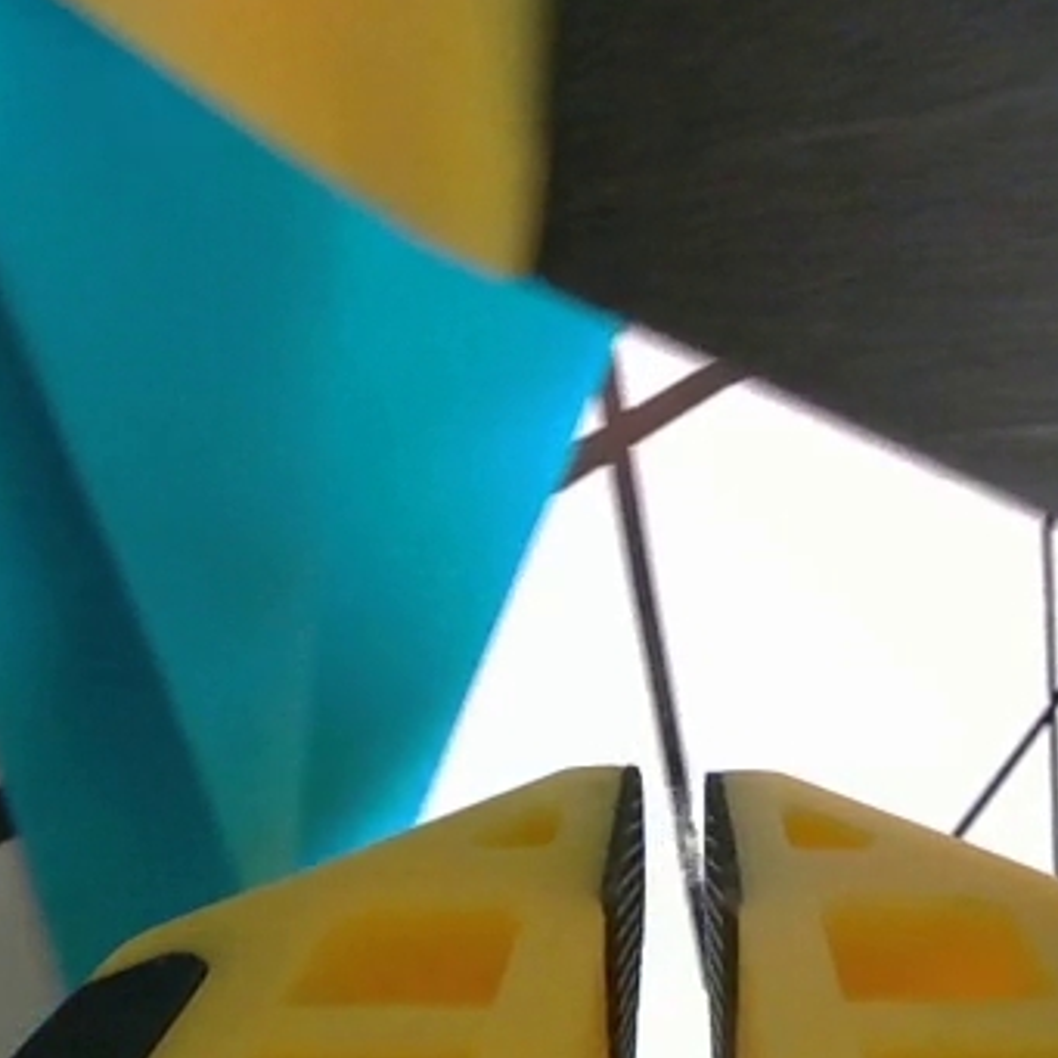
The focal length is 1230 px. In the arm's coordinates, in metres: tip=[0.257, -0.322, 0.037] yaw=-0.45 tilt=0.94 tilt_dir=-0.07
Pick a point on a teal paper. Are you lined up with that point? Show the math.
Teal paper: pixel (262, 432)
Going straight down, the gripper lands at: (435, 724)
Gap right in the picture: about -0.017 m
Gap up in the picture: about 0.030 m
Picture right, in the arm's axes = (cos(yaw), sin(yaw)) = (cos(-0.45), sin(-0.45)) = (0.900, -0.435)
Picture up, in the arm's axes = (-sin(yaw), cos(yaw)) = (0.435, 0.900)
Move = gap right * picture right + gap up * picture up = -0.017 * (0.900, -0.435) + 0.030 * (0.435, 0.900) = (-0.002, 0.034) m
Goal = tip + move = (0.257, -0.322) + (-0.002, 0.034) = (0.255, -0.288) m
Distance to move = sqrt((-0.002)^2 + 0.034^2) = 0.034 m
Lined up (within 0.02 m)? 0.034 >= 0.02, so no
